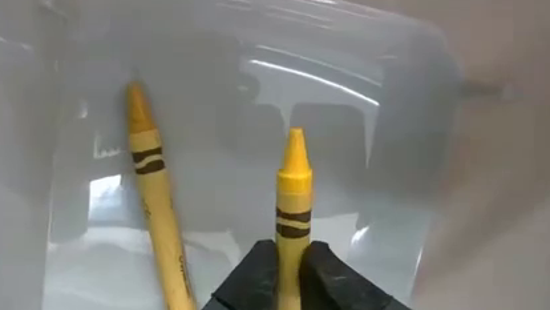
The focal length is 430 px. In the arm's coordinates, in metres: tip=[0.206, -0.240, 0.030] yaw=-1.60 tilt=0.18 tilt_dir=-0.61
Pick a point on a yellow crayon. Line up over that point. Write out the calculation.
Yellow crayon: at (288, 256)
Going straight down, the gripper lands at: (280, 233)
Gap right in the image ≈ -0.004 m
Gap up in the image ≈ 0.007 m (measured in the arm's xy plane; from this camera angle, the point appears below the landing spot)
Image right, in the arm's axes = (cos(yaw), sin(yaw)) = (cos(-1.60), sin(-1.60)) = (-0.029, -1.000)
Image up, in the arm's axes = (-sin(yaw), cos(yaw)) = (1.000, -0.029)
Move = gap right * image right + gap up * image up = -0.004 * (-0.029, -1.000) + 0.007 * (1.000, -0.029) = (0.007, 0.004) m
Goal = tip + move = (0.206, -0.240) + (0.007, 0.004) = (0.213, -0.236) m
Distance to move = sqrt(0.007^2 + 0.004^2) = 0.008 m
Lined up before moving (within 0.02 m)? 0.008 < 0.02, so yes
